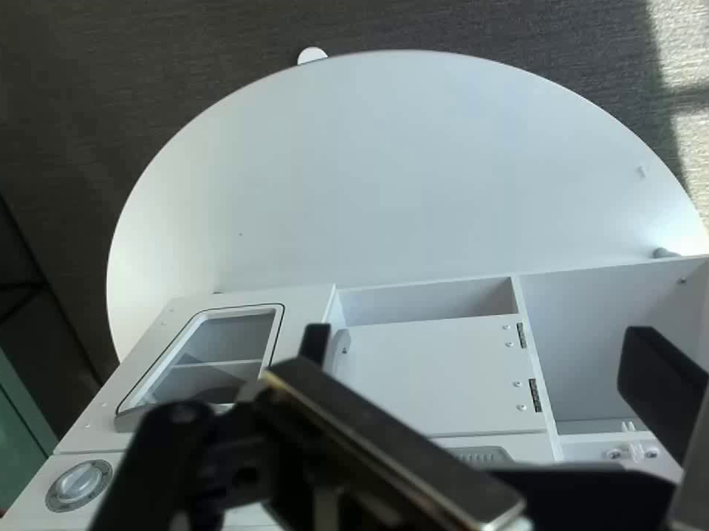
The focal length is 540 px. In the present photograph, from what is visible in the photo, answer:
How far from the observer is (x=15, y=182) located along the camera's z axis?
5.782 ft

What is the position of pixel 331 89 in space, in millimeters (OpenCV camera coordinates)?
(-31, -236, 729)

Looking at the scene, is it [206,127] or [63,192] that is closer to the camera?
[206,127]

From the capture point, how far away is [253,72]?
1.501 m

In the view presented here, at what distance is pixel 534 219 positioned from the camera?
30.15 inches

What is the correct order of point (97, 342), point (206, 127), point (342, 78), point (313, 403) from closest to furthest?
point (313, 403)
point (342, 78)
point (206, 127)
point (97, 342)

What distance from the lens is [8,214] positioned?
1.829m

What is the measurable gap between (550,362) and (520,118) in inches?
13.86

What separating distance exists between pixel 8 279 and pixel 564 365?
1907 millimetres

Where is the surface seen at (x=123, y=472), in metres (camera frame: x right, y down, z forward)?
(-0.036, 0.033, 0.086)

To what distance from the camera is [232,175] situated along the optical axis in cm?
80.1

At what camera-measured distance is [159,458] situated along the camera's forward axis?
90 mm

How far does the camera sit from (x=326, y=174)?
781 millimetres

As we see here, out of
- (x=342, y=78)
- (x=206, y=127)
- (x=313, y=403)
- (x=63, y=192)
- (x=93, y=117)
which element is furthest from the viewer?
(x=63, y=192)

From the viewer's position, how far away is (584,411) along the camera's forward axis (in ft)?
2.666

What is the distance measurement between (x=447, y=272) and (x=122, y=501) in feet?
2.500

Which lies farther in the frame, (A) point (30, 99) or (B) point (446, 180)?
(A) point (30, 99)

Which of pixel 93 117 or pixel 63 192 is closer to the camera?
pixel 93 117

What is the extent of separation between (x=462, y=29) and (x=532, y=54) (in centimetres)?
19.5

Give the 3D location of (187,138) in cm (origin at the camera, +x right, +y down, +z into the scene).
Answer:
(-23.7, -18.2, 78.6)

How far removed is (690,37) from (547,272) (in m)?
1.027

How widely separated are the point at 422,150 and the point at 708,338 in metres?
0.462

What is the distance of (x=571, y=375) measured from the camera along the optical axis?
0.786 meters
